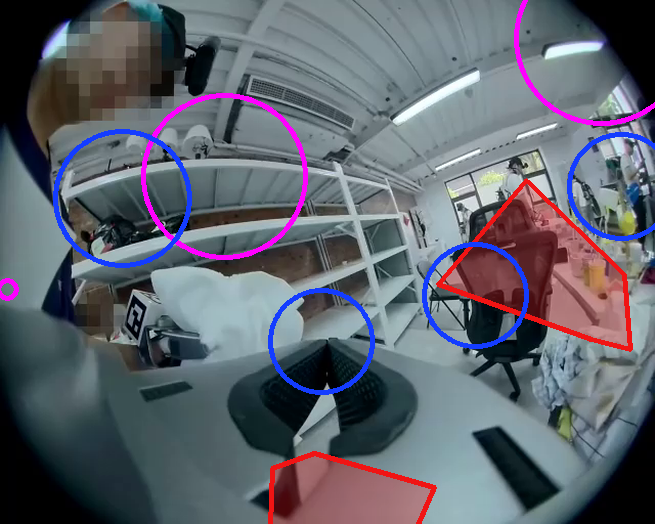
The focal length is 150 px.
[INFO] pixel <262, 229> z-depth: 793 millimeters
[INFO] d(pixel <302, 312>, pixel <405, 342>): 1177 millimeters
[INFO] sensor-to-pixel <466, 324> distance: 838 millimeters
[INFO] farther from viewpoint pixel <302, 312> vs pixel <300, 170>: pixel <302, 312>
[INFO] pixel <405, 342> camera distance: 1495 millimeters
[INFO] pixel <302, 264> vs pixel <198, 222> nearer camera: pixel <198, 222>
